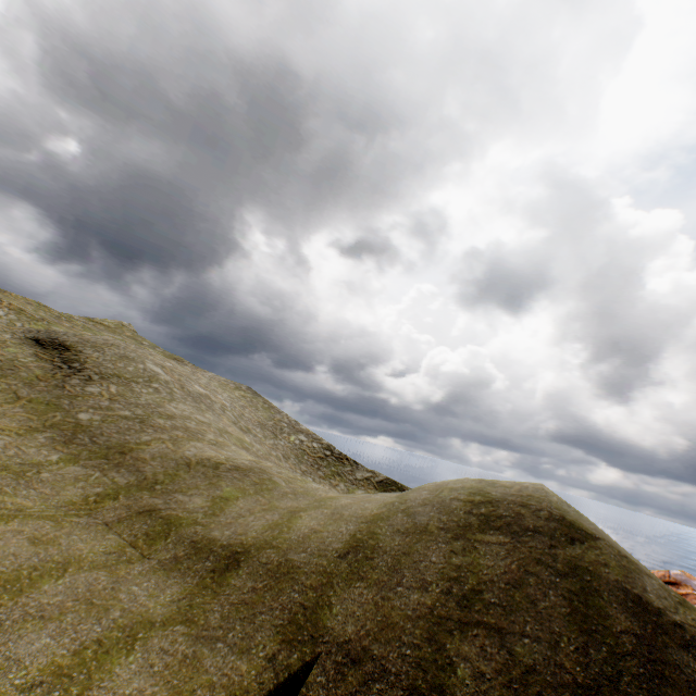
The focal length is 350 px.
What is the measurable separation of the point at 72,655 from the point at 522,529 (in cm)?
1177

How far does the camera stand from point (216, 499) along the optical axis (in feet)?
45.5

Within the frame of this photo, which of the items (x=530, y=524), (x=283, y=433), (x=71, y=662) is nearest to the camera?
(x=71, y=662)

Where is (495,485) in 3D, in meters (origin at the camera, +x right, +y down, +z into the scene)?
(6.02, 5.62, 14.21)

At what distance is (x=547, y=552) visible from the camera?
1013 centimetres

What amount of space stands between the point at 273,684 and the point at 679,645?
9.40m

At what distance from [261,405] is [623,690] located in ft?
131

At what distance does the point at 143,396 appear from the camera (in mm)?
23172

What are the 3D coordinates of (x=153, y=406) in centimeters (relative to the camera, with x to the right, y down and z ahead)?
(-1247, 374, 2236)

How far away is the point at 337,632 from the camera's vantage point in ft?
26.7

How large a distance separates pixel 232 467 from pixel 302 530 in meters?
6.50

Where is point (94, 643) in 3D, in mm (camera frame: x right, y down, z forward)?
(-5293, 6154, 7254)

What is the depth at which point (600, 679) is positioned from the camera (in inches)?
287

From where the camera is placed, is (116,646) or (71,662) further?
(116,646)

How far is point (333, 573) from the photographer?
9.76m

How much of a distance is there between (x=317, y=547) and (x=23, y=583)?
23.6 ft

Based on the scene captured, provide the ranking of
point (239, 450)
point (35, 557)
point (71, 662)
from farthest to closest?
point (239, 450), point (35, 557), point (71, 662)

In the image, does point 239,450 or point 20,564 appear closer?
point 20,564

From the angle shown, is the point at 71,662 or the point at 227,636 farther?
the point at 227,636

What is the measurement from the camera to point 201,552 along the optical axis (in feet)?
35.2

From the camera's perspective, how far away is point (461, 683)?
7.17 metres

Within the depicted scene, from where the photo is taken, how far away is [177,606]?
338 inches

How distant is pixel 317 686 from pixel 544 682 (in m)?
4.69
